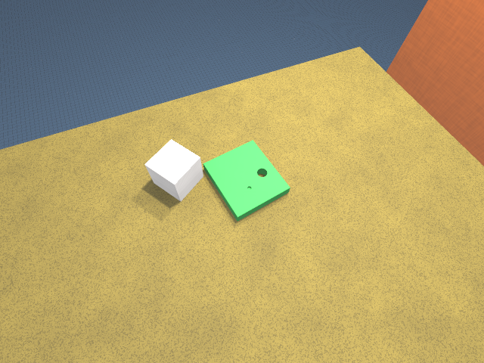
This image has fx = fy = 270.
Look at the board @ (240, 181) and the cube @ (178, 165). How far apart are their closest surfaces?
0.6 cm
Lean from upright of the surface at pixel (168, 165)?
90 deg
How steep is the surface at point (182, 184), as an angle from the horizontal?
90 deg
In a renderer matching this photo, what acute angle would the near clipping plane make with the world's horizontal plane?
30 deg
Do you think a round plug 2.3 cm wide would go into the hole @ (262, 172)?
no
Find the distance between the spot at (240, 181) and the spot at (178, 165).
8.9 cm
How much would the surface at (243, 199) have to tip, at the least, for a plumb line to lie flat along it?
90 deg
